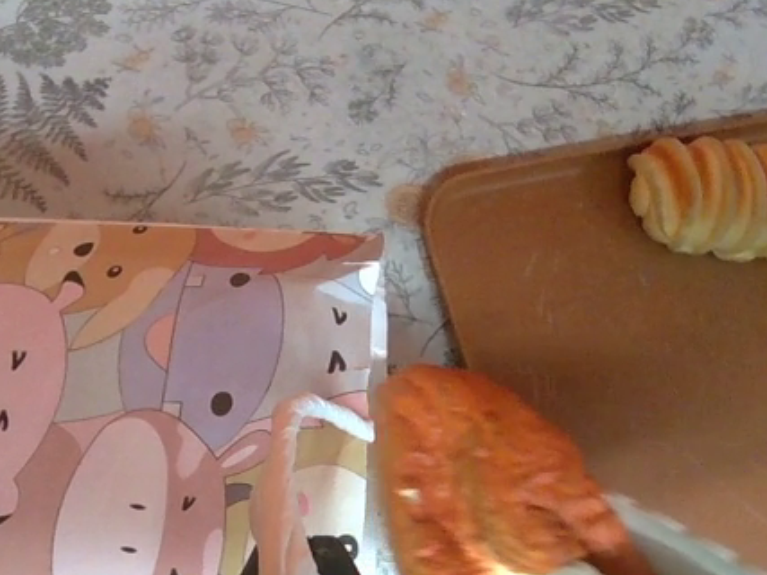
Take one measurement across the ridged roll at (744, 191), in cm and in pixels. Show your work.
Actual size ≈ 6.5 cm
Edge pixels: (741, 261), (747, 143)
Size in pixels = sqrt((747 - 741)^2 + (261 - 143)^2) = 118 px
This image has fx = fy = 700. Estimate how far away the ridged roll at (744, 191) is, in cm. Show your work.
Distance = focal length * actual size / size in pixels = 700 * 6.5 / 118 = 38.6 cm
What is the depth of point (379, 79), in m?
0.42
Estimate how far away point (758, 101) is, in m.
0.44
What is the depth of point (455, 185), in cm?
40.0
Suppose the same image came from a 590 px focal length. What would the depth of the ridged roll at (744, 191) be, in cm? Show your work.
Distance = focal length * actual size / size in pixels = 590 * 6.5 / 118 = 32.5 cm
